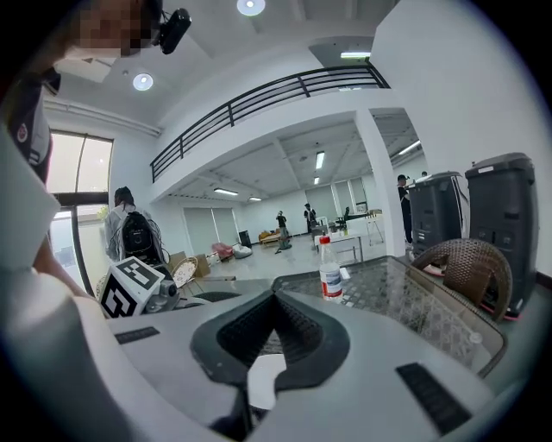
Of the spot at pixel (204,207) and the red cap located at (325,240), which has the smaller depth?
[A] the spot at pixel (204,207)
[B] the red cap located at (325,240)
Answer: [B]
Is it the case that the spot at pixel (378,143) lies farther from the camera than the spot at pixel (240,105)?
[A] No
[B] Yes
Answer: [A]
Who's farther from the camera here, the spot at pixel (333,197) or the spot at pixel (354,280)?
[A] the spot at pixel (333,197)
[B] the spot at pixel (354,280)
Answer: [A]
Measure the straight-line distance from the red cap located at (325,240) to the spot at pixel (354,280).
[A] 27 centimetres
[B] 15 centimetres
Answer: [A]
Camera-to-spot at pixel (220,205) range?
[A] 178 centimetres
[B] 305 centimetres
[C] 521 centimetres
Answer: [C]
